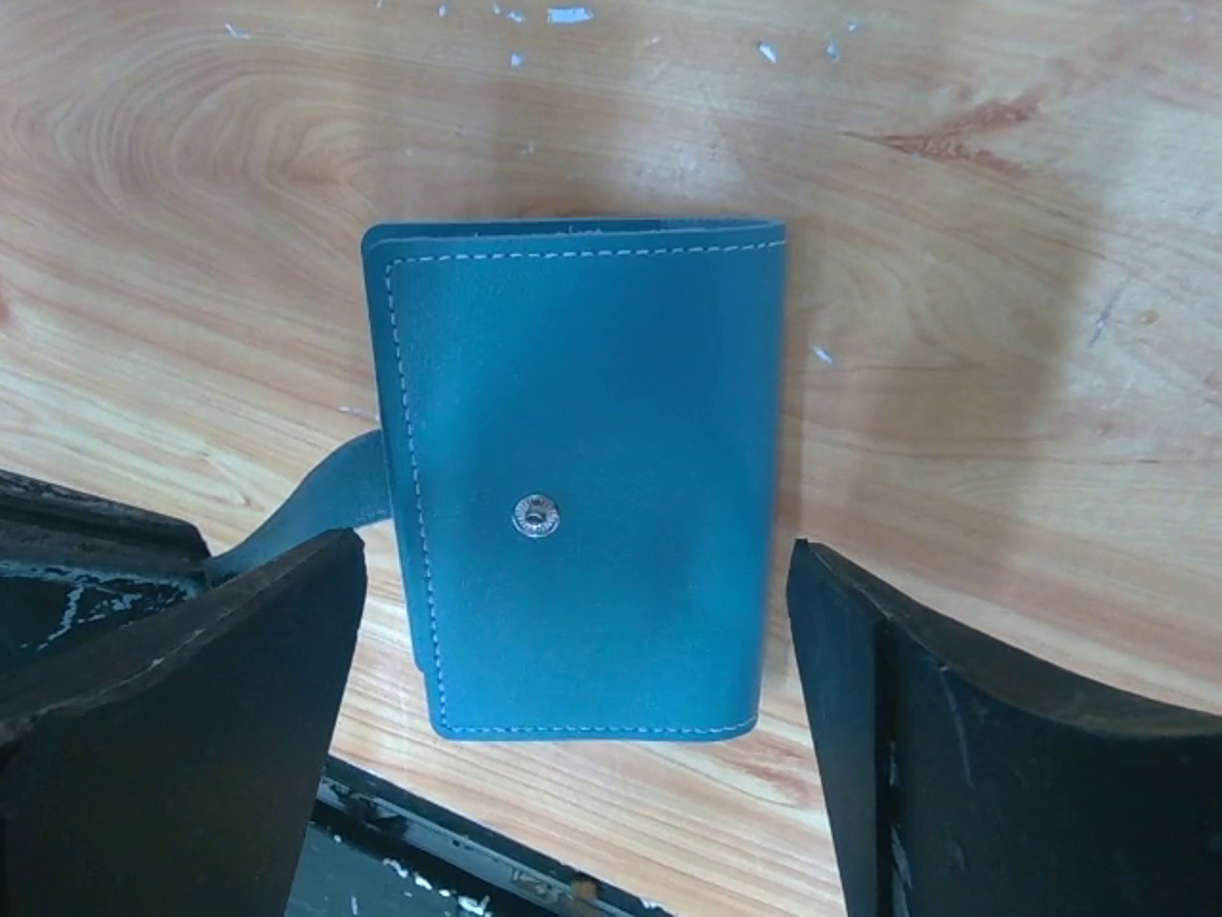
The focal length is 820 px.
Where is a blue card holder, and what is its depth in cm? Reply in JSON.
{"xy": [564, 467], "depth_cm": 15.1}
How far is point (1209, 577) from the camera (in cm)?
14.4
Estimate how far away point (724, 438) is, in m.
0.148
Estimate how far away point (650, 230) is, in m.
0.138
